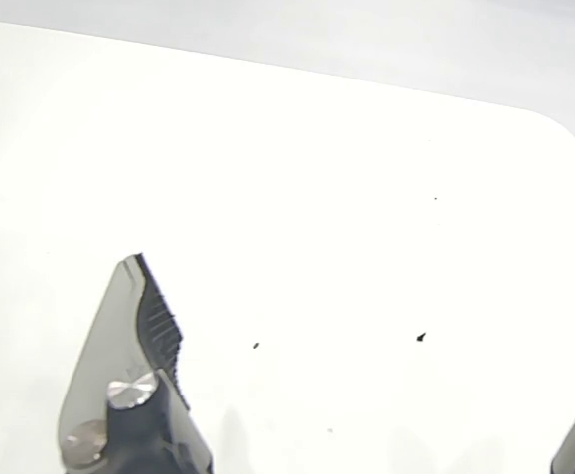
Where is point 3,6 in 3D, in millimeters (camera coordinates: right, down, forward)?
(-891, -726, 1675)

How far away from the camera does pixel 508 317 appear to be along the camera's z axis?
275mm

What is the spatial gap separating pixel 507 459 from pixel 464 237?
0.478ft

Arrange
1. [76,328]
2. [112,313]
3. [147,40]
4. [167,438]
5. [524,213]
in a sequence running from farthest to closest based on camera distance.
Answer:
[147,40], [524,213], [76,328], [112,313], [167,438]

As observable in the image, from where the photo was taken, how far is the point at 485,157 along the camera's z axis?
361 mm

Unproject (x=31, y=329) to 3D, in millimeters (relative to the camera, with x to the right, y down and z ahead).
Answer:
(-134, 49, 284)

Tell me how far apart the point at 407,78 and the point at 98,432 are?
1.515m

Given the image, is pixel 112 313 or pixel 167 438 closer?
pixel 167 438

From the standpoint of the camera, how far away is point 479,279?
293mm

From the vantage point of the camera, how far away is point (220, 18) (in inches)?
64.23

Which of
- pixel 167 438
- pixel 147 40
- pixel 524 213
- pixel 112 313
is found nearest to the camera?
pixel 167 438

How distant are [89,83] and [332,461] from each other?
340 millimetres

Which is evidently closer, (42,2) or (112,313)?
(112,313)

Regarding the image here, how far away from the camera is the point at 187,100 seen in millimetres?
400

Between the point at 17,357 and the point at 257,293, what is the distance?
4.79 inches

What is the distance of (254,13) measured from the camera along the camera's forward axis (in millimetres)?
1649

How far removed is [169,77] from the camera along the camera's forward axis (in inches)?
16.44

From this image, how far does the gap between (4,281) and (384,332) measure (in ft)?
0.702

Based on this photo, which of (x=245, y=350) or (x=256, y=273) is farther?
(x=256, y=273)

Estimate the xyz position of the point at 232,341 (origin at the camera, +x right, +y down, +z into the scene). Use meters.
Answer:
(-0.031, 0.057, 0.275)

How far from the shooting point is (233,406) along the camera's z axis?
254 mm

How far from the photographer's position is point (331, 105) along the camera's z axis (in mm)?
398

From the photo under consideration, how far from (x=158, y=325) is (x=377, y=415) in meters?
0.167
